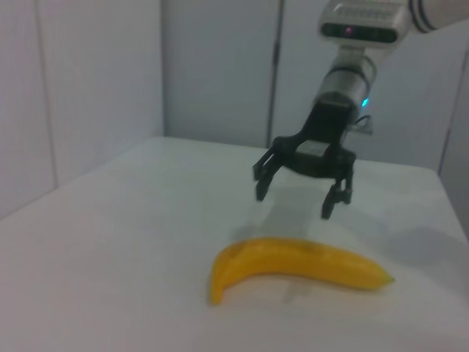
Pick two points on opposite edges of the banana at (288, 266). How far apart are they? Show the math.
Actual size ≈ 17.3 cm
Edges: (211, 273), (368, 259)
Apparent size = √((368 - 211)² + (273 - 259)²) = 158 px
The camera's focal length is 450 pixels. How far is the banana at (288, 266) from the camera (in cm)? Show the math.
Distance = focal length × actual size / apparent size = 450 × 17.3 / 158 = 49.3 cm
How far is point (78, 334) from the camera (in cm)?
41.5
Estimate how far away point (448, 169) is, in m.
0.929
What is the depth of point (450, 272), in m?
0.520
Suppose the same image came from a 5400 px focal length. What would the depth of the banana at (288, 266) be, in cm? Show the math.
Distance = focal length × actual size / apparent size = 5400 × 17.3 / 158 = 591.3 cm
